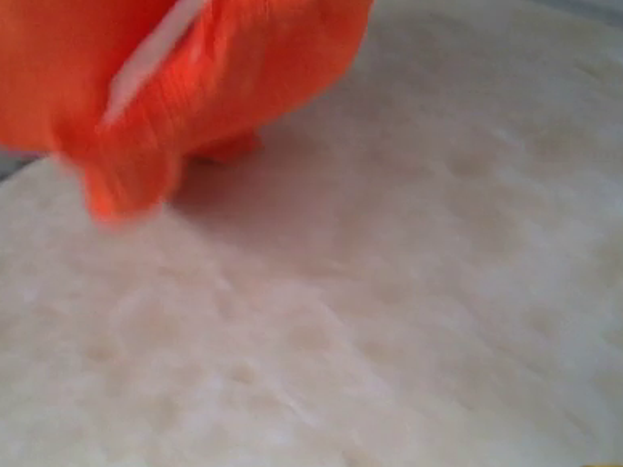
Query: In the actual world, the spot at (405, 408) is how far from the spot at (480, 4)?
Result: roughly 0.436 meters
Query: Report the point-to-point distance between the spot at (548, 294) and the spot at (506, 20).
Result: Roughly 0.316 meters in a straight line.
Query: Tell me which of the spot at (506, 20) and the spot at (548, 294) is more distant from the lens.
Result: The spot at (506, 20).
